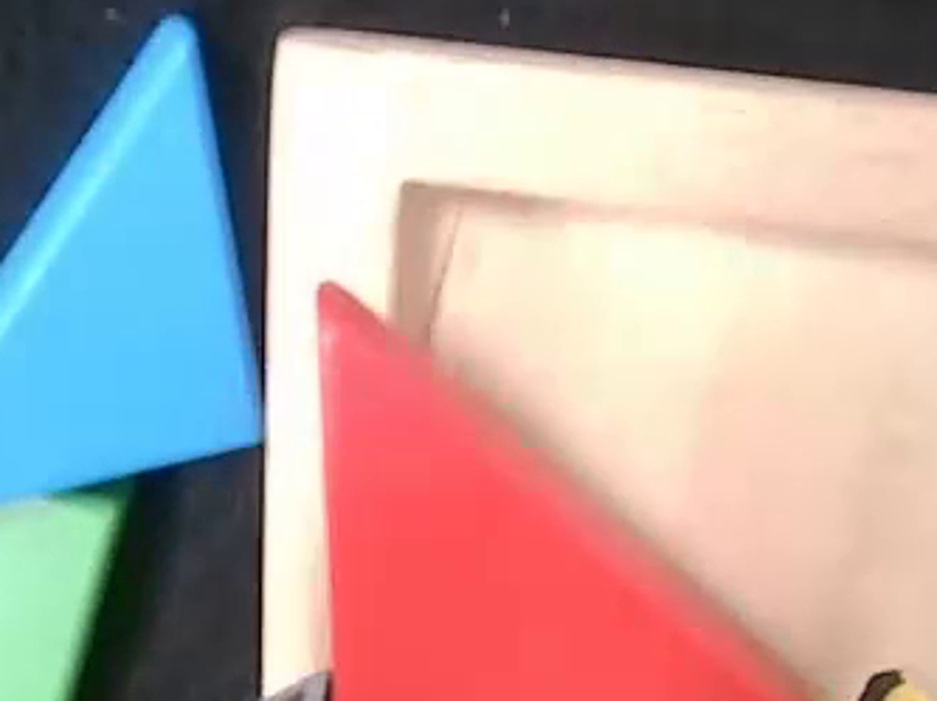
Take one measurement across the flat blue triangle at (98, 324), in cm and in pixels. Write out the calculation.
Real size ~ 2.4 cm
Opposite edges: (3, 261), (259, 430)
Size in the image = sqrt((259 - 3)**2 + (430 - 261)**2) = 307 px
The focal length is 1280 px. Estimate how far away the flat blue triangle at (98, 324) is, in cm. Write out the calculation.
Distance = focal length * real size / size in the image = 1280 * 2.4 / 307 = 10.0 cm
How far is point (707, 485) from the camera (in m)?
0.116
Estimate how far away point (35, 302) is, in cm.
10.4
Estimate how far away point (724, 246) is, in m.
0.107
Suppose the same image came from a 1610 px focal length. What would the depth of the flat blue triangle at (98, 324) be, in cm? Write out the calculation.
Distance = focal length * real size / size in the image = 1610 * 2.4 / 307 = 12.6 cm
